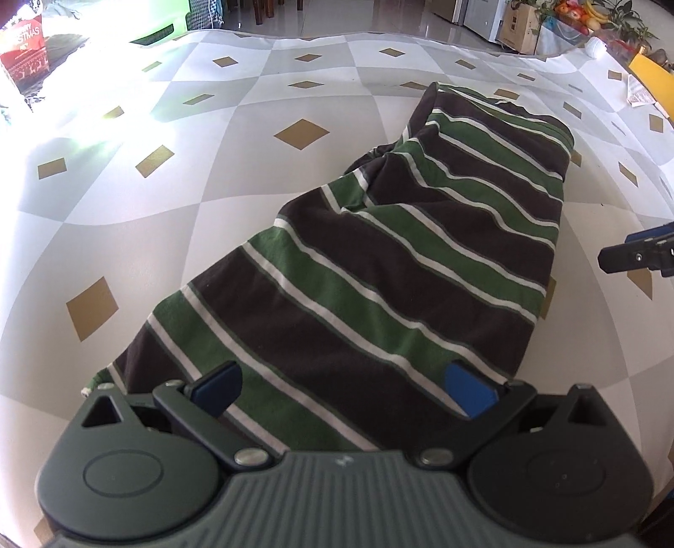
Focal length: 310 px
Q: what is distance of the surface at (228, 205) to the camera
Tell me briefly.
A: I'd say 25.3 cm.
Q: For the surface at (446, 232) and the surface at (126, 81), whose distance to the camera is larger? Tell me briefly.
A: The surface at (126, 81), it's more distant.
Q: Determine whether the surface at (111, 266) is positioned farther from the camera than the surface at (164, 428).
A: yes
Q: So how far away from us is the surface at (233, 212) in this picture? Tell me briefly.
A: Somewhere near 24.9 cm.
